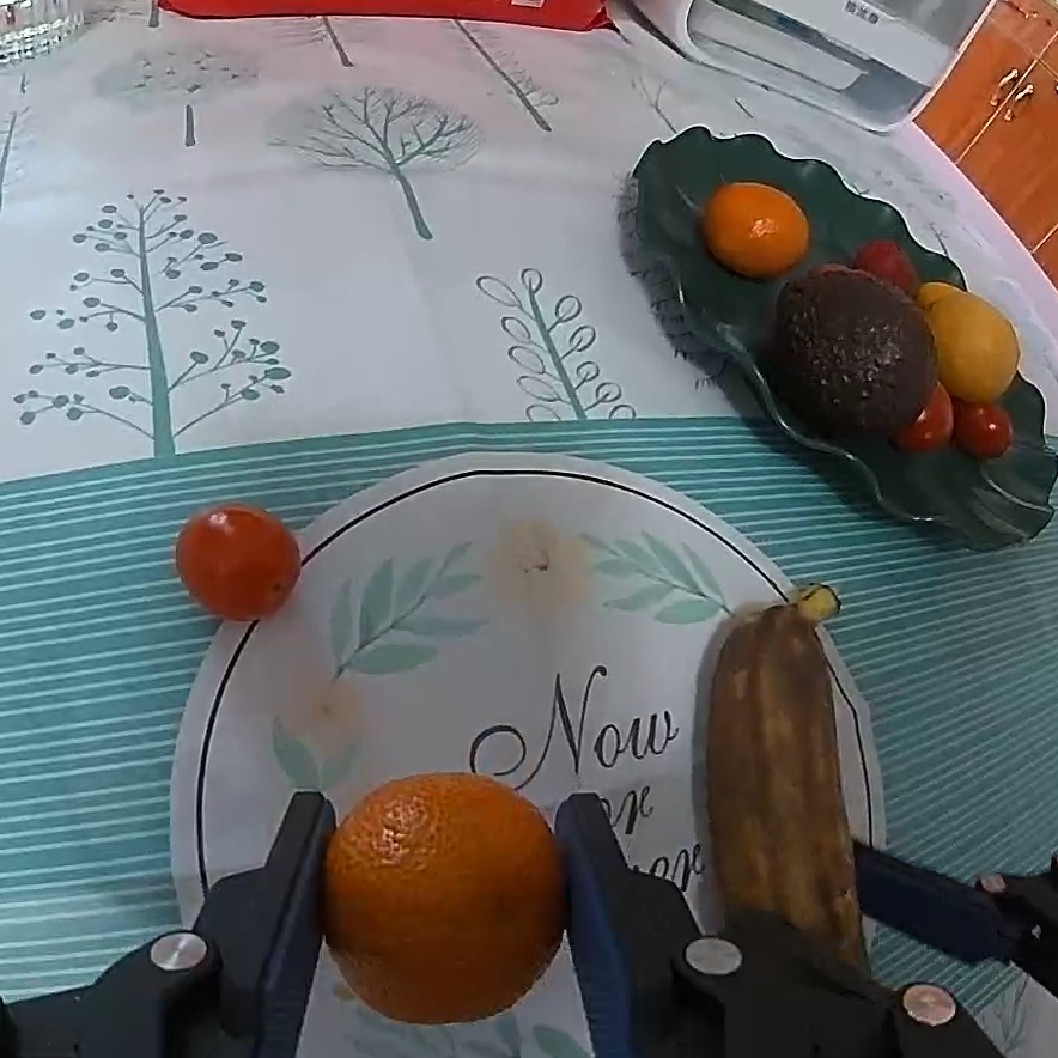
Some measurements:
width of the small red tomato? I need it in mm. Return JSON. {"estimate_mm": 29}
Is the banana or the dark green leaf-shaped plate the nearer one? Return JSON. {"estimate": "banana"}
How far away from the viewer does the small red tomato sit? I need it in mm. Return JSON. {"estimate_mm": 160}
